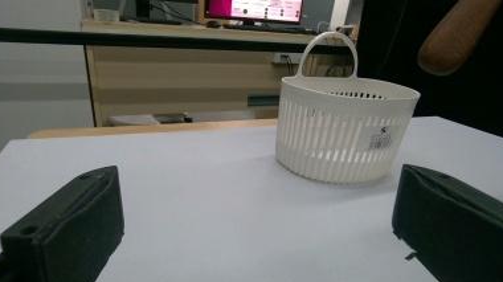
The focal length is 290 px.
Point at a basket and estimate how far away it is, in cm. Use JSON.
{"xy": [344, 114], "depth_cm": 28.8}
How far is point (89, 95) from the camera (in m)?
1.31
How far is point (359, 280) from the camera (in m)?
0.20
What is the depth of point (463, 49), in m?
0.21
